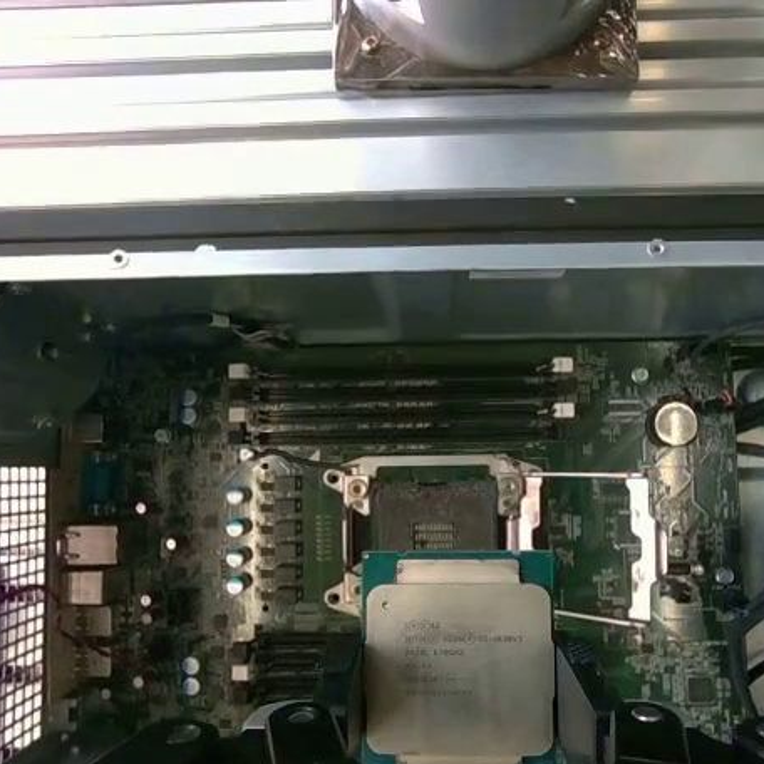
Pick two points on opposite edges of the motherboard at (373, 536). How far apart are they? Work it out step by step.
Actual size ≈ 30.1 cm
Edges: (66, 535), (738, 539)
Size in pixels = √((738 - 66)² + (539 - 535)²) = 672 px
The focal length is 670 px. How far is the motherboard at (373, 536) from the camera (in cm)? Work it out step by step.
Depth = focal length × actual size / size in pixels = 670 × 30.1 / 672 = 30.0 cm
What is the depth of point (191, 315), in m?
0.267
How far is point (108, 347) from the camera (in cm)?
27.5
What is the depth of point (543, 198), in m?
0.169
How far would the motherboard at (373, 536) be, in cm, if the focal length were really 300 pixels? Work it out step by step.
Depth = focal length × actual size / size in pixels = 300 × 30.1 / 672 = 13.4 cm
